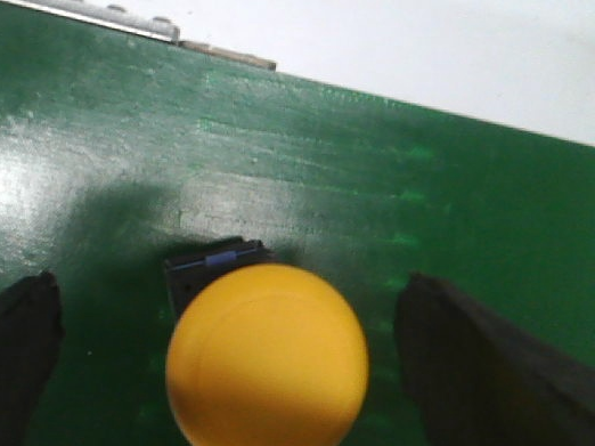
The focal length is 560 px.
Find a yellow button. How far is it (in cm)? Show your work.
Position in the image: (267, 357)
Opposite edges: (166, 370), (367, 370)
Size in the image = 367 - 166 = 201 px
True size: about 4.0 cm
Depth = focal length * true size / size in the image = 560 * 4.0 / 201 = 11.1 cm
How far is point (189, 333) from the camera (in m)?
0.109
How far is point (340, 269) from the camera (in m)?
0.182
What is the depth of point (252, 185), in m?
0.178
